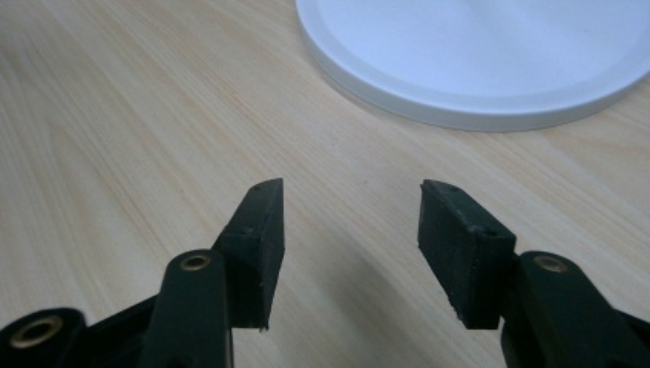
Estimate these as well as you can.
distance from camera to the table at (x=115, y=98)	18.9 centimetres
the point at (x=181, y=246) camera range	14.4 centimetres
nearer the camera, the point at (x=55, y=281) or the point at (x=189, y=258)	the point at (x=189, y=258)
